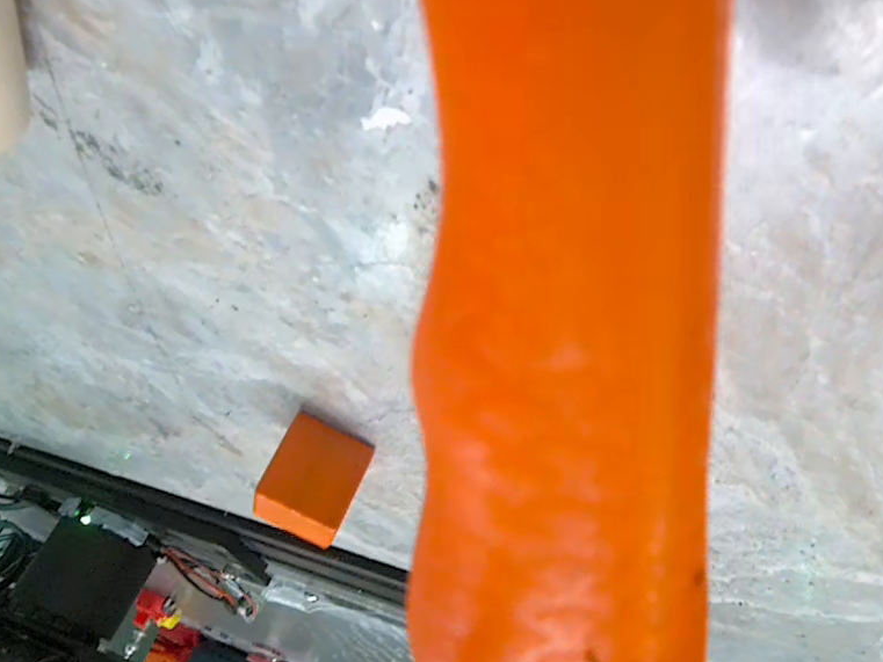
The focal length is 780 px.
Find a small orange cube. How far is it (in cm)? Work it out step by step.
Pixel: (306, 489)
Edge pixels: (272, 460), (352, 499)
Size in pixels = √((352 − 272)² + (499 − 460)²) = 89 px
True size ≈ 2.9 cm
Distance = focal length × true size ÷ size in pixels = 780 × 2.9 ÷ 89 = 25.4 cm
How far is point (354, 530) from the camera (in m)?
0.364
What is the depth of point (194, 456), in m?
0.365
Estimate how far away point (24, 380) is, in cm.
36.1
